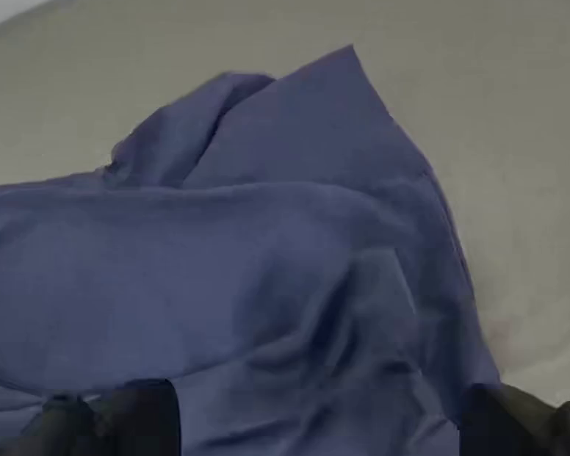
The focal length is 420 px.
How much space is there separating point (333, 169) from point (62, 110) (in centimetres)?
32.3

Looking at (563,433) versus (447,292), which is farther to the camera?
(447,292)

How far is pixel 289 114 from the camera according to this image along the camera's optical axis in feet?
0.903

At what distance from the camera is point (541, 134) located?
26.2 cm

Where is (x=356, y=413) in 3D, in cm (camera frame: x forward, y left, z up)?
(18.3, -3.2, -8.8)

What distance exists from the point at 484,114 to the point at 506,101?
0.089 ft

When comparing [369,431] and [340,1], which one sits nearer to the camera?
[369,431]

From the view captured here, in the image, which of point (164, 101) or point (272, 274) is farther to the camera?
point (164, 101)

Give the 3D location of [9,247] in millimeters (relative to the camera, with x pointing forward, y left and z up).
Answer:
(278, 212, -17)

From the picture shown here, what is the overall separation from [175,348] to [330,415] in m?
0.091

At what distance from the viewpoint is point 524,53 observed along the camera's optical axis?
319 mm

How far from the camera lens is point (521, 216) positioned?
0.755 ft

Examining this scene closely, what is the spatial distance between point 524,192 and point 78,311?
0.294 meters

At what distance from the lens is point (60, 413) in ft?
0.240

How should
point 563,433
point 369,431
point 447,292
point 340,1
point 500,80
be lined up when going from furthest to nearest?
point 340,1, point 500,80, point 447,292, point 369,431, point 563,433

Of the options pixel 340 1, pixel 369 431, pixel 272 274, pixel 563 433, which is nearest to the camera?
pixel 563 433

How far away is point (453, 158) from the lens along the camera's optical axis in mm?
267

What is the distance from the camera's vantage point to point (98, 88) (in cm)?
41.4

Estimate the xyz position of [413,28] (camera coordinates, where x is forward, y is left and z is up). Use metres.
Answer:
(0.373, -0.126, 0.200)

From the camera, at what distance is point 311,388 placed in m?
0.194

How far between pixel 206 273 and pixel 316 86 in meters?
0.148

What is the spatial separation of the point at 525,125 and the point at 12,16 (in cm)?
106.0

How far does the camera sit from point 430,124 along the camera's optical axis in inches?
11.41
